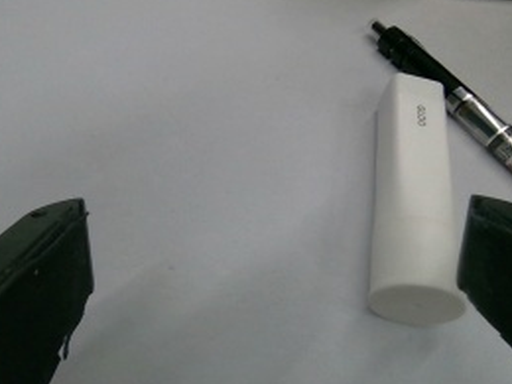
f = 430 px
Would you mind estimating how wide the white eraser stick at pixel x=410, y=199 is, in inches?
0.9
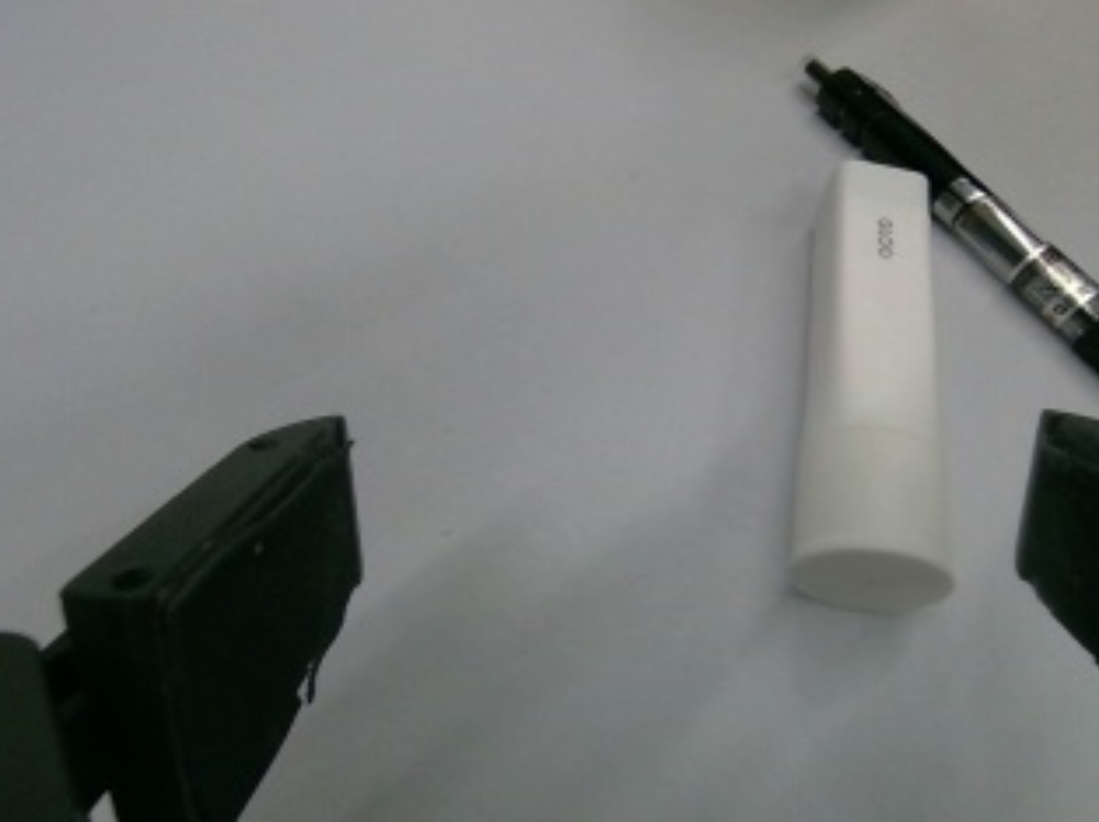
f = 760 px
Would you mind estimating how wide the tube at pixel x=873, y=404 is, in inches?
0.8
